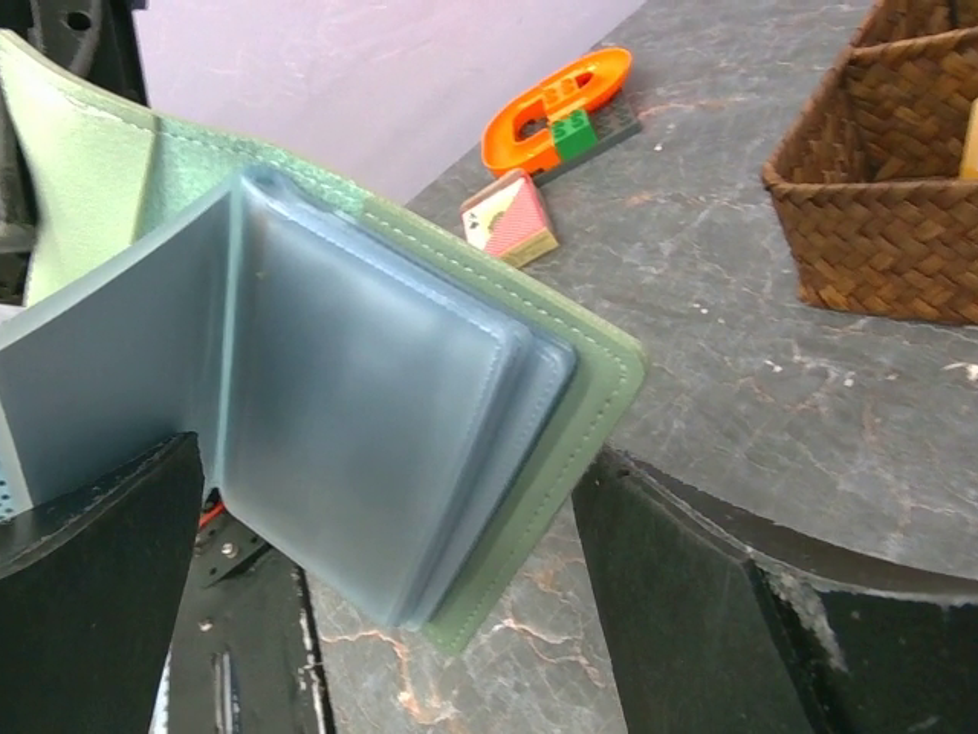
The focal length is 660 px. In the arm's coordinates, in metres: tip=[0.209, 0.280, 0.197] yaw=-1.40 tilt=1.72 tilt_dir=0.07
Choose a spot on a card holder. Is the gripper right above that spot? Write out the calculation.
Card holder: at (361, 389)
Going straight down, the gripper lands at: (385, 443)
Gap right in the picture ≈ 0.012 m (measured parallel to the ground, though from here the point appears left of the landing spot)
Gap up in the picture ≈ -0.012 m (measured parallel to the ground, though from here the point appears above the landing spot)
Picture right, in the arm's axes = (cos(yaw), sin(yaw)) = (cos(-1.40), sin(-1.40)) = (0.170, -0.985)
Picture up, in the arm's axes = (-sin(yaw), cos(yaw)) = (0.985, 0.170)
Move = gap right * picture right + gap up * picture up = 0.012 * (0.170, -0.985) + (-0.012) * (0.985, 0.170) = (-0.010, -0.014) m
New position = tip + move = (0.209, 0.280) + (-0.010, -0.014) = (0.199, 0.266) m
Distance to move = sqrt((-0.010)^2 + (-0.014)^2) = 0.017 m
Lined up (within 0.02 m)? 0.017 < 0.02, so yes
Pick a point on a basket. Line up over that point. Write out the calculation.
Basket: at (916, 243)
Going straight down, the gripper lands at: (385, 443)
Gap right in the picture ≈ 0.161 m
Gap up in the picture ≈ 0.126 m
Picture right, in the arm's axes = (cos(yaw), sin(yaw)) = (cos(-1.40), sin(-1.40)) = (0.170, -0.985)
Picture up, in the arm's axes = (-sin(yaw), cos(yaw)) = (0.985, 0.170)
Move = gap right * picture right + gap up * picture up = 0.161 * (0.170, -0.985) + 0.126 * (0.985, 0.170) = (0.151, -0.137) m
New position = tip + move = (0.209, 0.280) + (0.151, -0.137) = (0.360, 0.143) m
Distance to move = sqrt(0.151^2 + (-0.137)^2) = 0.204 m
Already lined up (within 0.02 m)? 0.204 >= 0.02, so no
